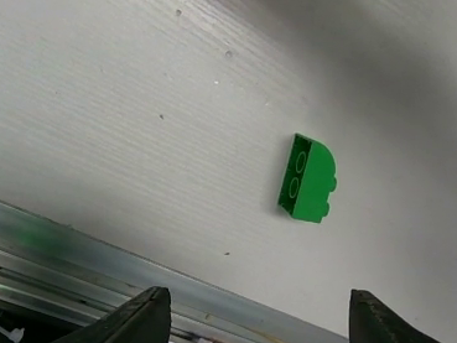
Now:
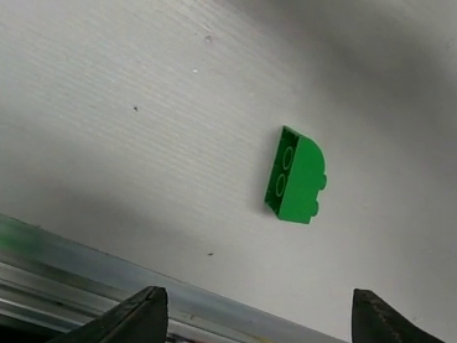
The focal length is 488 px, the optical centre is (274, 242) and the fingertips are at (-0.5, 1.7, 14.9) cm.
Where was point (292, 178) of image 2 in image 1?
[305, 181]
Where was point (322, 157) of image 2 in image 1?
[333, 161]
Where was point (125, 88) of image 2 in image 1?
[152, 98]
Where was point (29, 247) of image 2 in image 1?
[56, 245]
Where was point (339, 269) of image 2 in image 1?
[347, 269]
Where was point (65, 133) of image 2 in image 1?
[96, 138]
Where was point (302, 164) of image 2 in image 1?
[314, 167]
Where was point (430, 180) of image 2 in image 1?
[431, 184]
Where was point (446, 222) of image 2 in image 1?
[446, 224]
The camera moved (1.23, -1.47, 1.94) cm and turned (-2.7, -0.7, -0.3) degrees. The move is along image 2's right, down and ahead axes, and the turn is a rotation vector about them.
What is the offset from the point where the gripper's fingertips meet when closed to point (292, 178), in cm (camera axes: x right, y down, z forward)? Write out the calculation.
In image 1: (305, 181)
Lens distortion: small
With the camera's turn undone = (305, 181) rotated by (2.7, 0.7, 0.3) degrees = (312, 158)
Parallax in x = 312 - 292 = 20 px
Pixels from centre = 312 - 274 = 38 px
Depth = (focal length * move right - pixels from centre * move ahead) / parallax = (488 * 1.23 - 38 * 1.94) / 20 = (600.24 - 73.72) / 20 = 526.52 / 20 = 26.3 cm
Right of the camera = (x - centre x) * depth / focal length = (292 - 274) * 26.3 / 488 = 1.0 cm
Down from the camera = (y - centre y) * depth / focal length = (178 - 242) * 26.3 / 488 = -3.4 cm
Offset = (right, down, depth) - fingertips = (1.0, -3.4, 26.3) - (-0.5, 1.7, 14.9) = (1.5, -5.1, 11.4) cm
Would the fingertips close on that exact spot? no
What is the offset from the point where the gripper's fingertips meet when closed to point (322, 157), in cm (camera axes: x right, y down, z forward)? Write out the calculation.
In image 1: (333, 161)
Lens distortion: small
With the camera's turn undone = (333, 161) rotated by (2.7, 0.7, 0.3) degrees = (340, 137)
Parallax in y = 137 - 157 = -20 px
Pixels from centre = 137 - 242 = -105 px
Depth = (focal length * move down - pixels from centre * move ahead) / parallax = (488 * (-1.47) - (-105) * 1.94) / (-20) = (-717.36 - (-203.7)) / (-20) = -513.66 / (-20) = 25.7 cm
Right of the camera = (x - centre x) * depth / focal length = (322 - 274) * 25.7 / 488 = 2.5 cm
Down from the camera = (y - centre y) * depth / focal length = (157 - 242) * 25.7 / 488 = -4.5 cm
Offset = (right, down, depth) - fingertips = (2.5, -4.5, 25.7) - (-0.5, 1.7, 14.9) = (3.0, -6.2, 10.8) cm
Would the fingertips close on that exact spot? no
